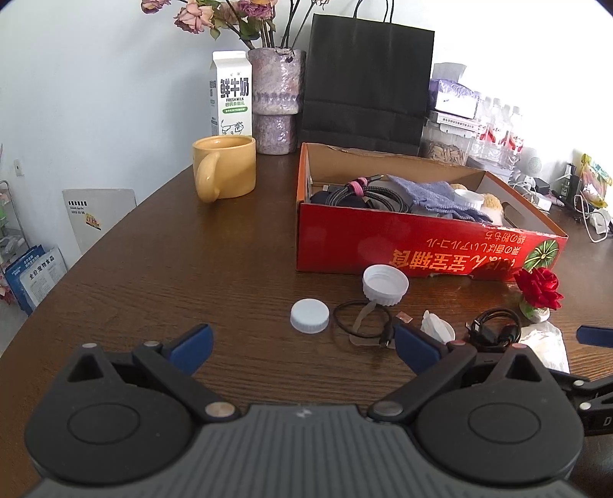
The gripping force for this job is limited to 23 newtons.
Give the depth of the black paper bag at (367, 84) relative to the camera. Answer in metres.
0.494 m from the camera.
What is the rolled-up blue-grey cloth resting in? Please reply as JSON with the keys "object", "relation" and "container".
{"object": "blue-grey cloth", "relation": "in", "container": "red cardboard box"}
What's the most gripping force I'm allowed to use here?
The gripping force limit is 23 newtons.
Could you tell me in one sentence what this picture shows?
A robot gripper reaches over a dark wooden table holding a red box of odds and ends, a yellow mug, small white items, cable coils and a vase of flowers.
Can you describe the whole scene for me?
A dark brown wooden table stands by a pale wall, with a dark gripper with blue pads in the foreground. In the middle are small white round items, black cable coils and a red flower, with an open red box of cables and cloth behind them. Further back are a yellow mug, a milk carton, a flower vase, a black paper bag, a tissue box and some clear bottles.
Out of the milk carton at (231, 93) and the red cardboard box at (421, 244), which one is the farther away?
The milk carton is further away.
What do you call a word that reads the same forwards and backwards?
A palindrome
